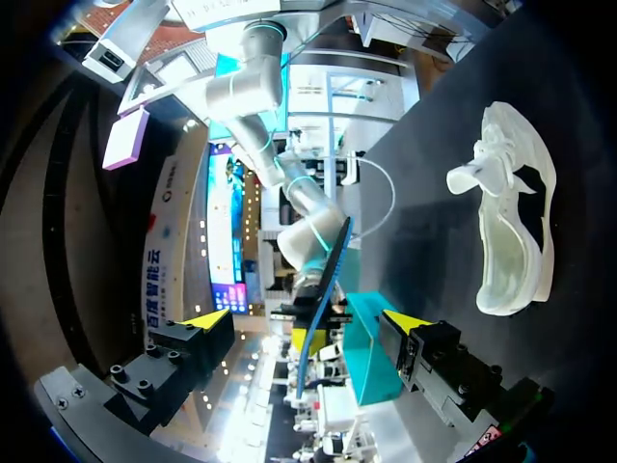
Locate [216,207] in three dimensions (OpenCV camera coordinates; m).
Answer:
(-2.948, -0.932, 6.169)

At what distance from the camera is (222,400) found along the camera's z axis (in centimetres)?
490.9

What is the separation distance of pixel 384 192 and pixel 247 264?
6266 mm

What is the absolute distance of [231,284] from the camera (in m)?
6.440

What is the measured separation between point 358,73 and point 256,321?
7081mm

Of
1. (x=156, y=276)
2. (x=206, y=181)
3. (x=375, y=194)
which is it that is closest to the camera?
(x=375, y=194)

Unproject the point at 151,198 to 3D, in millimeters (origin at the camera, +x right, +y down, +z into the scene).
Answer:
(-4122, -1016, 4220)

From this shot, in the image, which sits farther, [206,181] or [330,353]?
[206,181]

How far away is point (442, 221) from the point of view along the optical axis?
1.306ft

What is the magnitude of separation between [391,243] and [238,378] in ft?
24.454

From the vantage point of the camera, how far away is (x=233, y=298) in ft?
21.237

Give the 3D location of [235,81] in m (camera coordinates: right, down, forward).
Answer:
(-0.153, -0.333, 0.326)

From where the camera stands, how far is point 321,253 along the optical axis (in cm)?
48.4

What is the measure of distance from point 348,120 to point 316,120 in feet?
2.221

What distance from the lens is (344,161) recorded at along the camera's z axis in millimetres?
3248

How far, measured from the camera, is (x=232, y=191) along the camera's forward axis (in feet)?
20.294

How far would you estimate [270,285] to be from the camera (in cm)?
655.0

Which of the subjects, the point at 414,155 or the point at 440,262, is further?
the point at 414,155

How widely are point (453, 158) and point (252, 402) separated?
7.501 metres

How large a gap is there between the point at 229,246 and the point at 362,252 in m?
5.998

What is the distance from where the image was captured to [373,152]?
0.846m

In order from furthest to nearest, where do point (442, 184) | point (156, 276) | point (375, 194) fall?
point (156, 276) > point (375, 194) > point (442, 184)
